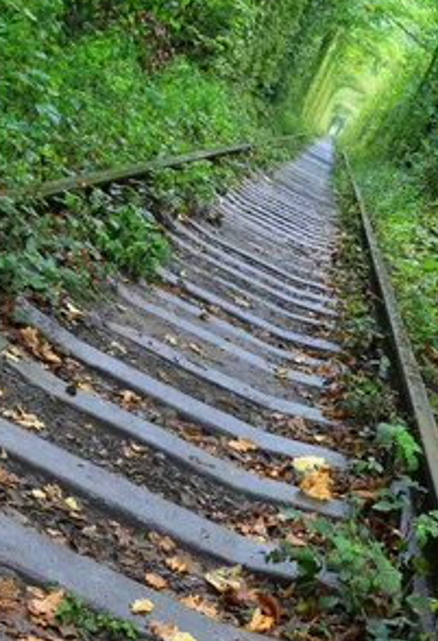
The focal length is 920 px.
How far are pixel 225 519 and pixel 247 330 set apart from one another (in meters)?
3.11

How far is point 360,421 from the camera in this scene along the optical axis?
5.46m

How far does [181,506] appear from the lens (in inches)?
148

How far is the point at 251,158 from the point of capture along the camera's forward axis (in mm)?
16374

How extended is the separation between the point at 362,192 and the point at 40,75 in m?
12.6

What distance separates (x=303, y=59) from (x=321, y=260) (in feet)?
84.5

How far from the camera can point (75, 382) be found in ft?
14.2

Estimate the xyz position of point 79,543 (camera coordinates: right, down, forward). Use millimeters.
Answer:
(-497, 794, 3194)

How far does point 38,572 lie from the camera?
114 inches

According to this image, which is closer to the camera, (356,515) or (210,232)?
(356,515)

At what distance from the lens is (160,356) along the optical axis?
5.28 metres

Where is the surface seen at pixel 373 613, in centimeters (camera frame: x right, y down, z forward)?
(58, 109, 334)

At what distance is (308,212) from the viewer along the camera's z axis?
15.3 metres

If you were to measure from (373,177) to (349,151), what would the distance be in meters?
18.1

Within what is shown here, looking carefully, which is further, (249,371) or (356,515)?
(249,371)

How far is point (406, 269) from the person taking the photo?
31.6 ft

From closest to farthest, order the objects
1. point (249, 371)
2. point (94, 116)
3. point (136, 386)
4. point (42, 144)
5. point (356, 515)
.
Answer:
point (356, 515)
point (136, 386)
point (249, 371)
point (42, 144)
point (94, 116)

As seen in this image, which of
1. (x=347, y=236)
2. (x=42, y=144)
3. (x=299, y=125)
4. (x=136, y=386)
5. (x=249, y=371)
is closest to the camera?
(x=136, y=386)

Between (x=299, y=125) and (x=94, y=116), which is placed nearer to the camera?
(x=94, y=116)

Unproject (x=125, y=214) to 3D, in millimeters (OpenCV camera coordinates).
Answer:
(-667, -742, 6620)

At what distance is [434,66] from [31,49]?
21742 millimetres

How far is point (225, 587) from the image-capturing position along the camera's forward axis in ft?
10.8

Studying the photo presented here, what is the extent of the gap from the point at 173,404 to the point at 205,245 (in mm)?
4189
